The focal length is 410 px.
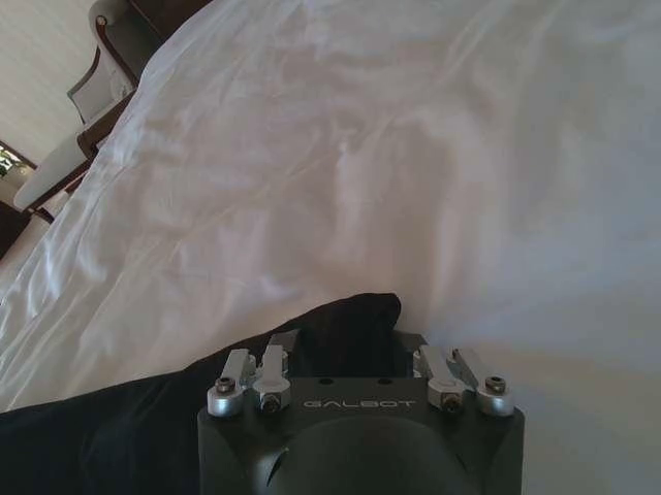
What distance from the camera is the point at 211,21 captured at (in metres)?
1.085

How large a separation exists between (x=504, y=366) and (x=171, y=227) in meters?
0.382

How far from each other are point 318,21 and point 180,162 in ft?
0.899

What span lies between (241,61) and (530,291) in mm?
641

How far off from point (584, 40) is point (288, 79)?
34.9cm

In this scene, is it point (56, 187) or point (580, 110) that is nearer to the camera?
point (580, 110)

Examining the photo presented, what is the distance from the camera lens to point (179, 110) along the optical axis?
71.7 cm

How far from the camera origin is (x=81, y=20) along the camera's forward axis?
310.7 cm

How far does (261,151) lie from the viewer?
0.439 meters

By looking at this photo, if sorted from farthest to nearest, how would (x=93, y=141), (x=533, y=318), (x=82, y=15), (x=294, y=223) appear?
(x=82, y=15), (x=93, y=141), (x=294, y=223), (x=533, y=318)

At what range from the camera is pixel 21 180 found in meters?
4.781

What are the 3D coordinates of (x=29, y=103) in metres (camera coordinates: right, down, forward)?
(-2.629, -1.316, 3.561)

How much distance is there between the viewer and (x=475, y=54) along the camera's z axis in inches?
12.04

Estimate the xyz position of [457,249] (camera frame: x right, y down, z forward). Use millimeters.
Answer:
(69, -1, 212)

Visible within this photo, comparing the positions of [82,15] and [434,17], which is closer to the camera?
[434,17]

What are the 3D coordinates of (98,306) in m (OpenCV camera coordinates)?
(-0.237, 0.058, 0.420)

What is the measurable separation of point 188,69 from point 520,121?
82.6 centimetres

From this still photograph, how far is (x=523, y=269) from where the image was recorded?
0.183m

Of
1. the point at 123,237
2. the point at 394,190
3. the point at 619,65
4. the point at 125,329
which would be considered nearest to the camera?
the point at 619,65

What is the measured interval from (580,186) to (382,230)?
10.9 centimetres

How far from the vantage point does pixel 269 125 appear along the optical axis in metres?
0.463

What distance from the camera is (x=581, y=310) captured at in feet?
0.523

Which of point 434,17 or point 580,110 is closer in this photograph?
point 580,110
